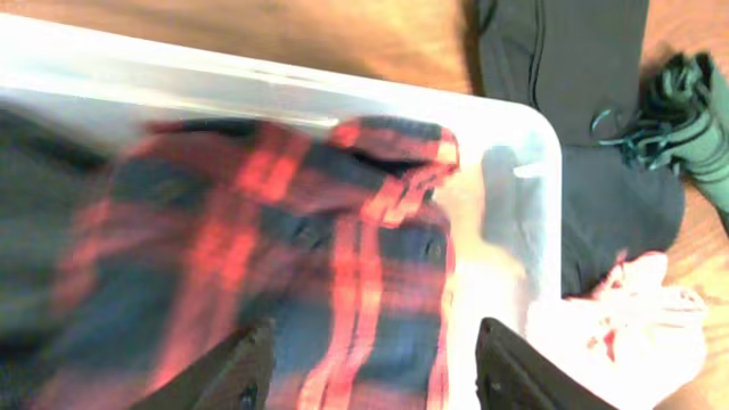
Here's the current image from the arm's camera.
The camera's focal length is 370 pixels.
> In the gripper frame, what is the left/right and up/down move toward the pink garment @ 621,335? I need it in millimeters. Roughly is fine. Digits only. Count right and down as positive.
[232, 180]
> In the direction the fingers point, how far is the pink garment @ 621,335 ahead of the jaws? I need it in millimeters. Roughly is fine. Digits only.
177
